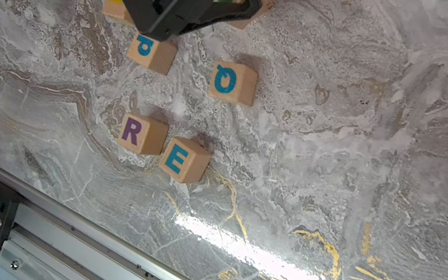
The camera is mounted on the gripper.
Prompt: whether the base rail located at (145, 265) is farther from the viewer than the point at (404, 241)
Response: Yep

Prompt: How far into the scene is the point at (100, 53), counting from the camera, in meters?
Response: 0.403

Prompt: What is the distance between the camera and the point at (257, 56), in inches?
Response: 12.6

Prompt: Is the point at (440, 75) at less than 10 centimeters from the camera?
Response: Nope

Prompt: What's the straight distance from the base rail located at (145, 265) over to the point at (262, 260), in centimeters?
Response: 12.1

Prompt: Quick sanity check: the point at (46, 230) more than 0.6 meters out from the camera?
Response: Nope

